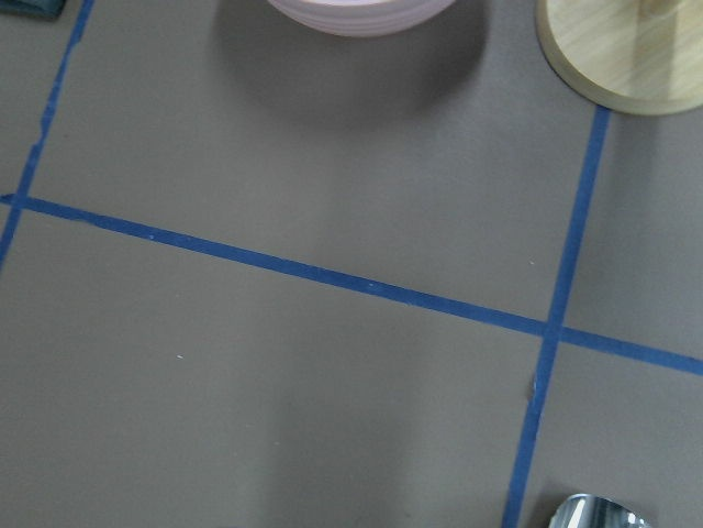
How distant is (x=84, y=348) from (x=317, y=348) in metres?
0.172

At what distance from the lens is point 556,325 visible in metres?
0.334

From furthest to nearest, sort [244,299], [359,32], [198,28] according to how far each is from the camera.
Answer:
1. [198,28]
2. [244,299]
3. [359,32]

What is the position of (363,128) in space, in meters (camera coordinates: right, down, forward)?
(0.007, -0.096, 0.365)

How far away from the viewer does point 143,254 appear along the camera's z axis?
0.371 m

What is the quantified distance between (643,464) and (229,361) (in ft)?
0.911

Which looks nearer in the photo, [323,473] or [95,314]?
[323,473]

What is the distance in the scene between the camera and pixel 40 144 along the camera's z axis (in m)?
0.391

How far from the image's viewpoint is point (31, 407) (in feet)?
1.200

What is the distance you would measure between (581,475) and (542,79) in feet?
0.871

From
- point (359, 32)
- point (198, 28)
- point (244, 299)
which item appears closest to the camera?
point (359, 32)

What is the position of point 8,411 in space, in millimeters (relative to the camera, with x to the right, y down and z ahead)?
(-250, 109, 367)

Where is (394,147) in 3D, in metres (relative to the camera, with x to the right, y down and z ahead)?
(0.030, -0.081, 0.360)

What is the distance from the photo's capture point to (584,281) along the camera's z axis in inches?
13.22

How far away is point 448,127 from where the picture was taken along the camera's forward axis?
1.175 ft

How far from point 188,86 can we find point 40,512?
0.324 metres

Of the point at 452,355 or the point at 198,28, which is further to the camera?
the point at 198,28

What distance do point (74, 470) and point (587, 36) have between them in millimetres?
464

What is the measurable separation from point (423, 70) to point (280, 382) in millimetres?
242

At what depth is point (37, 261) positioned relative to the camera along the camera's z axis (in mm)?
380

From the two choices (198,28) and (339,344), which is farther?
(198,28)

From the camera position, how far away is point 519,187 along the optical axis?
34.8cm

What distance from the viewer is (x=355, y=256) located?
354 millimetres
